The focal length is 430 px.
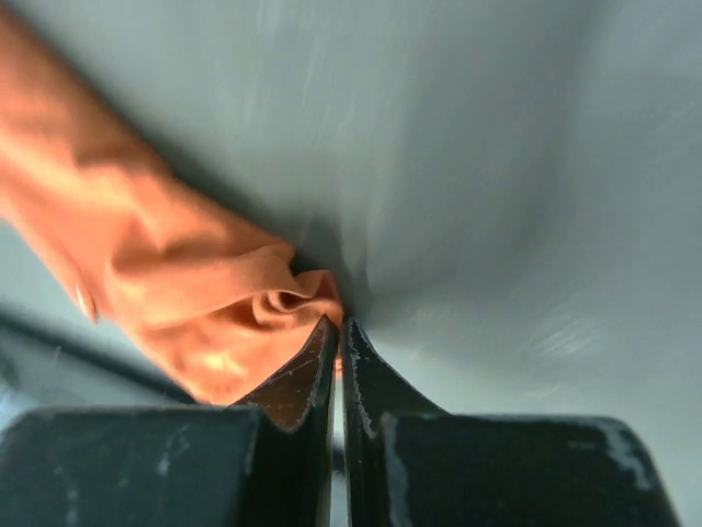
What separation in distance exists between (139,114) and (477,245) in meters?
0.107

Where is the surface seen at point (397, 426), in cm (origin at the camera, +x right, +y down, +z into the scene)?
(0.4, 1.2, 3.3)

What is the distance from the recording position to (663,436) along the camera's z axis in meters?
0.124

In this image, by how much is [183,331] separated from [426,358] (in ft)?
0.308

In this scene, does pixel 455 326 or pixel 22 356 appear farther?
pixel 22 356

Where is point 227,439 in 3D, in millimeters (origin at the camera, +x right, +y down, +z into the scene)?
(-9, 13, 32)

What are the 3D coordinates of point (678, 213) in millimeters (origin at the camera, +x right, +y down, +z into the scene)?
(67, -11, 87)

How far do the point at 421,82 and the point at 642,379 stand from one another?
9.7 cm

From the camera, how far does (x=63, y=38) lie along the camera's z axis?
0.123m

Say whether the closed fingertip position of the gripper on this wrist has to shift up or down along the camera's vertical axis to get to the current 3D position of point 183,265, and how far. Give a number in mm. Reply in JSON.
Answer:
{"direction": "up", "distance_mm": 21}

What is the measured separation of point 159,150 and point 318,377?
9.2 cm

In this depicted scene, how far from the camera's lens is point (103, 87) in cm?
12.9

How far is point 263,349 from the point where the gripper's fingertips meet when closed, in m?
0.032

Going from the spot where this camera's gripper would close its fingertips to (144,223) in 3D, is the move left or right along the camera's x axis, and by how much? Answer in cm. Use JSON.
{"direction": "left", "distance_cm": 6.6}

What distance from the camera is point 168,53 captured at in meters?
0.112

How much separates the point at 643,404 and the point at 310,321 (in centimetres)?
10.1

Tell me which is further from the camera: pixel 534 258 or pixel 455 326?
pixel 455 326

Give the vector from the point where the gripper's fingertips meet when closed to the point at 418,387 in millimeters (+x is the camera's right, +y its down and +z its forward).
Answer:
(28, 23, 8)

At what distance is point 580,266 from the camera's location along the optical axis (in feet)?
0.336

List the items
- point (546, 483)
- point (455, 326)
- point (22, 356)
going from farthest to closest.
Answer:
point (22, 356) → point (455, 326) → point (546, 483)

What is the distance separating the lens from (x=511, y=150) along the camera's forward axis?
93 millimetres

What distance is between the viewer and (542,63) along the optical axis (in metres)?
0.081

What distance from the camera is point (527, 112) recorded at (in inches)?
3.42

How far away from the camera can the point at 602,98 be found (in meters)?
0.080

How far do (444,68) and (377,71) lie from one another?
15 millimetres

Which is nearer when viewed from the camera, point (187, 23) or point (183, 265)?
point (187, 23)

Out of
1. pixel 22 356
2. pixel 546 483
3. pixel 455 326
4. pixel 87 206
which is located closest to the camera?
pixel 546 483
